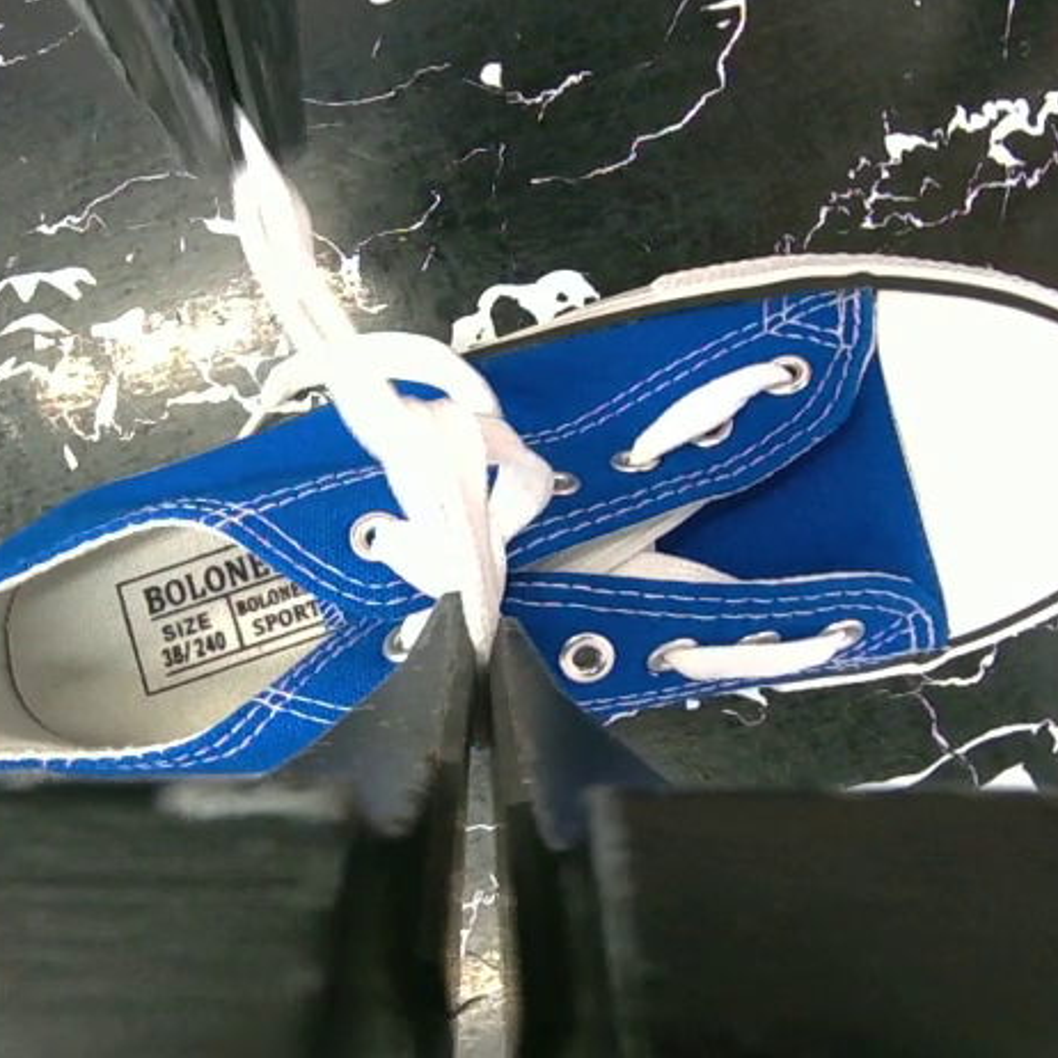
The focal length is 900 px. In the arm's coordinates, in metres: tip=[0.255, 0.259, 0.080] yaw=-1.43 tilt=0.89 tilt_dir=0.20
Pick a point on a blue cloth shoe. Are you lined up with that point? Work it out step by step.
Blue cloth shoe: pixel (777, 500)
Going straight down, the gripper lands at: (479, 634)
Error right in the image ≈ 0.055 m
Error up in the image ≈ 0.024 m
Image right, in the arm's axes = (cos(yaw), sin(yaw)) = (cos(-1.43), sin(-1.43)) = (0.140, -0.990)
Image up, in the arm's axes = (-sin(yaw), cos(yaw)) = (0.990, 0.140)
Move = error right × image right + error up × image up = 0.055 × (0.140, -0.990) + 0.024 × (0.990, 0.140) = (0.031, -0.051) m
Target = tip + move = (0.255, 0.259) + (0.031, -0.051) = (0.286, 0.208) m
Distance to move = √(0.031² + (-0.051)²) = 0.060 m
Lined up (within 0.02 m)? 0.060 ≥ 0.02, so no
